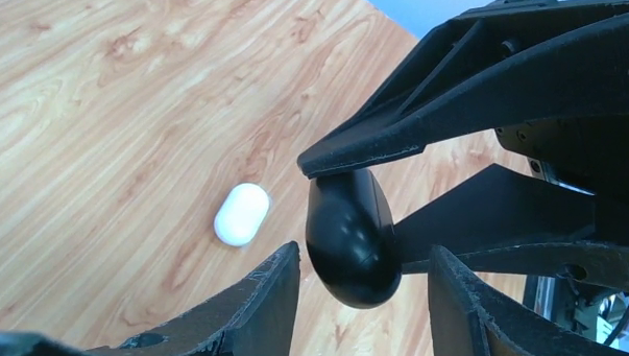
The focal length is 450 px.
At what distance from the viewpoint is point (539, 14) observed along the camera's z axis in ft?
0.394

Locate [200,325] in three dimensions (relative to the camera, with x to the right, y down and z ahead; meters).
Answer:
(-0.020, 0.027, 0.083)

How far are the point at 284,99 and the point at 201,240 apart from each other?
212 millimetres

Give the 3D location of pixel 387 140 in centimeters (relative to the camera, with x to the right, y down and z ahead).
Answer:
(2.3, -1.2, 13.8)

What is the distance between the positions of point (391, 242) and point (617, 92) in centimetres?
8.1

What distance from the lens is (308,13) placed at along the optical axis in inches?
26.11

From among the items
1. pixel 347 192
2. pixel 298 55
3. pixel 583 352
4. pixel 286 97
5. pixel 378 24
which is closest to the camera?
pixel 583 352

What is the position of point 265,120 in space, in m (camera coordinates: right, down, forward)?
(-0.055, -0.066, 0.535)

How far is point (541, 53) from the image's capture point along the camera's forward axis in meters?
0.103

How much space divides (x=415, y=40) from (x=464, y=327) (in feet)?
2.346

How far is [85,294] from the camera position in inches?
14.81

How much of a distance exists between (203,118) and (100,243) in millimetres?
170

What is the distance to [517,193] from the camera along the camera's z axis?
0.544ft

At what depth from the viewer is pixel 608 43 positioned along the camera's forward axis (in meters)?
0.091

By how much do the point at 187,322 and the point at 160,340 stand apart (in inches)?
0.45

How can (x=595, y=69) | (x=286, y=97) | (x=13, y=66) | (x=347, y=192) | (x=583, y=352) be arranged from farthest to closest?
1. (x=286, y=97)
2. (x=13, y=66)
3. (x=347, y=192)
4. (x=595, y=69)
5. (x=583, y=352)

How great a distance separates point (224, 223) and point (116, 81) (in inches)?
7.58

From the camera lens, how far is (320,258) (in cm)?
13.2

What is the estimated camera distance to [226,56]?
1.842 feet

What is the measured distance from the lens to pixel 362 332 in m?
0.443

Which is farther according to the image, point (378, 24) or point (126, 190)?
point (378, 24)

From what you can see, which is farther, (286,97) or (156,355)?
(286,97)

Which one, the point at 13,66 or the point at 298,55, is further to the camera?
the point at 298,55
